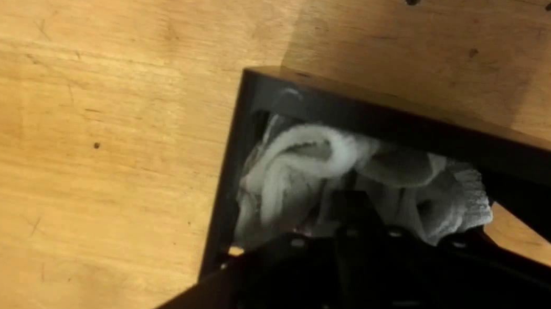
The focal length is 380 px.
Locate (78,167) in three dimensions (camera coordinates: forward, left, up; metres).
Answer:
(0.274, 0.139, -0.010)

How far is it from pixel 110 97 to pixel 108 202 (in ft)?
0.251

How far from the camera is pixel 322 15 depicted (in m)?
0.233

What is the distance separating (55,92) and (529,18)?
0.980 feet

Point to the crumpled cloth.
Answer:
[340,156]

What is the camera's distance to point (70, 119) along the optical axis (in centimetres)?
26.6

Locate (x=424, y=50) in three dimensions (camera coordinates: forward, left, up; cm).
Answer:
(23.1, -9.0, 6.3)

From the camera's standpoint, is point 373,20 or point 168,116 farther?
point 168,116

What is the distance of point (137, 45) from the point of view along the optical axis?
24.9 centimetres

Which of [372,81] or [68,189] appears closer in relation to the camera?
[372,81]

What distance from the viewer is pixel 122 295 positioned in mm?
296

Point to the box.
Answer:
[384, 122]

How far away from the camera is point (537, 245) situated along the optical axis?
25.3 cm

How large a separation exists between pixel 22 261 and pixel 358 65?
0.943 ft

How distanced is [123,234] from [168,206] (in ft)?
0.140

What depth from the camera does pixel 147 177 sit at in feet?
0.888

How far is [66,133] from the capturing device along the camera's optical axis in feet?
0.881

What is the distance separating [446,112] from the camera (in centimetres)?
23.8

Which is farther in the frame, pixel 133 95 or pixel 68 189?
pixel 68 189
